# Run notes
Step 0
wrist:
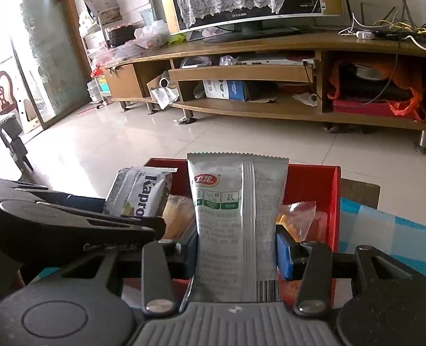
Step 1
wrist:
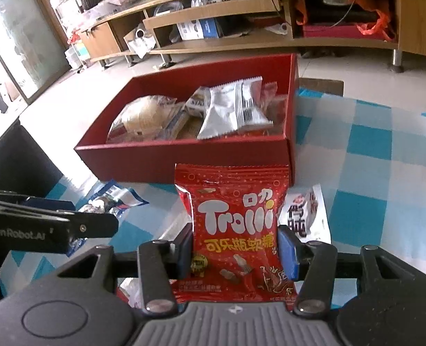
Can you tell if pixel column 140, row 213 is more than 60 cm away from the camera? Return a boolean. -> False
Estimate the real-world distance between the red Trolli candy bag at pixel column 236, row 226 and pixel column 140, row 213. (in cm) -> The distance of the red Trolli candy bag at pixel column 236, row 226 from pixel column 140, row 213 is about 19.8 cm.
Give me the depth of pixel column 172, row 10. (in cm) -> Along the camera's viewing axis, pixel column 172, row 10 is 99.0 cm out.
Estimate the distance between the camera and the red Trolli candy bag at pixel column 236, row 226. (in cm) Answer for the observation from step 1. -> As far as I can tell, the red Trolli candy bag at pixel column 236, row 226 is 13.3 cm from the camera.
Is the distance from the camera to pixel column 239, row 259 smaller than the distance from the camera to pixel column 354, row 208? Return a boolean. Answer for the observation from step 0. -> True
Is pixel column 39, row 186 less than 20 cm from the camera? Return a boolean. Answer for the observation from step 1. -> False
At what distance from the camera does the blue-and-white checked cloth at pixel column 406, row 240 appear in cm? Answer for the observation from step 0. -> Seen from the camera, the blue-and-white checked cloth at pixel column 406, row 240 lies at a depth of 24.7 cm.
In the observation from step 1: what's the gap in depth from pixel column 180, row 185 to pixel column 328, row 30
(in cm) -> Behind pixel column 180, row 185, at a greater camera distance, sits pixel column 328, row 30, by 59.7 cm.
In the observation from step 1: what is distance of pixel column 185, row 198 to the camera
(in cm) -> Pixel column 185, row 198 is at a depth of 14.8 cm.
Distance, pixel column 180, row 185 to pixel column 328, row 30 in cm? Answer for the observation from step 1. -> Pixel column 180, row 185 and pixel column 328, row 30 are 88.9 cm apart.
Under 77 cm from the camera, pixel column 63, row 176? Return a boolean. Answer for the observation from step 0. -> False
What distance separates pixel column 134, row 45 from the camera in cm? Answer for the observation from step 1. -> Pixel column 134, row 45 lies at roughly 127.6 cm from the camera.
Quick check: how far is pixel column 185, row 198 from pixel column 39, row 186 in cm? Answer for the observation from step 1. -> The real-world distance between pixel column 185, row 198 and pixel column 39, row 186 is approximately 42.4 cm.
